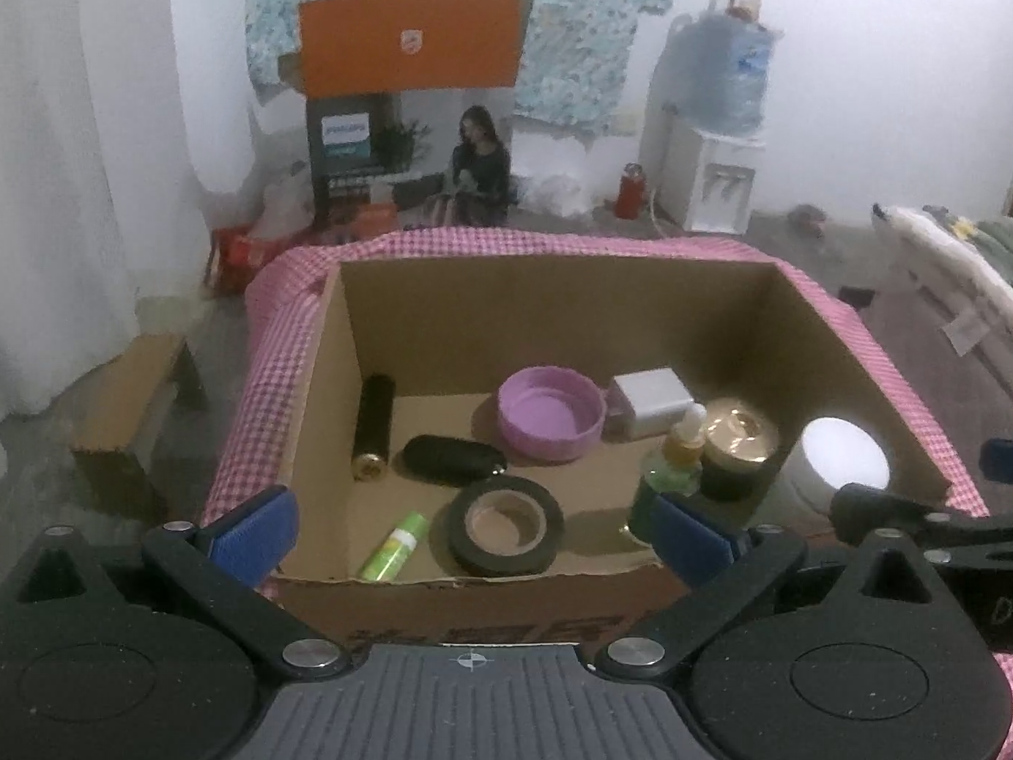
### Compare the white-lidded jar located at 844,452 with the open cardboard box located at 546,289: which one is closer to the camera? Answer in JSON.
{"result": "white-lidded jar"}

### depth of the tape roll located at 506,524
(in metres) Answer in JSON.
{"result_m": 0.296}

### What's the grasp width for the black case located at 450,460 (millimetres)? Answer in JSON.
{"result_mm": 29}

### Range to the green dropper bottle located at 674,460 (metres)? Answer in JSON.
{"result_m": 0.253}

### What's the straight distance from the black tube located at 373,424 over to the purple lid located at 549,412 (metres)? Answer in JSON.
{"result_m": 0.116}

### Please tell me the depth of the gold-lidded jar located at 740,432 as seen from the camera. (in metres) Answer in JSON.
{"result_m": 0.300}

